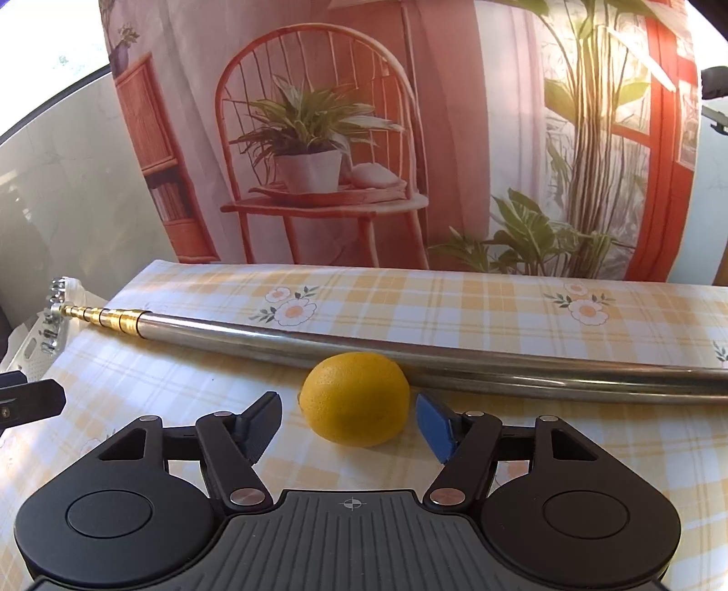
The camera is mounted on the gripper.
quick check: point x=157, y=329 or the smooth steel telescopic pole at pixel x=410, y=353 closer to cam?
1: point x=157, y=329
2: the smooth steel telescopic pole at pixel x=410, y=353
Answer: 2
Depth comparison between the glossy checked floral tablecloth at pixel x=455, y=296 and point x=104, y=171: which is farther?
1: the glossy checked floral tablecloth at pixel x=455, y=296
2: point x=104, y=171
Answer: 2
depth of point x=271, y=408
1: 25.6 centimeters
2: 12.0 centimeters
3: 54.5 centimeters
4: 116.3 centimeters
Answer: 2
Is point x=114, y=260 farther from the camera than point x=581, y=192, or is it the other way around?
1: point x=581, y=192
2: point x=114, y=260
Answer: 2
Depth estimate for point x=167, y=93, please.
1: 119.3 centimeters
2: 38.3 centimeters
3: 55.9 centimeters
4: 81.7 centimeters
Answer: 3
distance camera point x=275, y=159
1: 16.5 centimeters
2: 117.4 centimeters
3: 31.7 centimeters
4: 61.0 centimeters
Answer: 4
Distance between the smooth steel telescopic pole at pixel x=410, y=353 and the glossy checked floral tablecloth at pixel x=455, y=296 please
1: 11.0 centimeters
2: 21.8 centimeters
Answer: 1
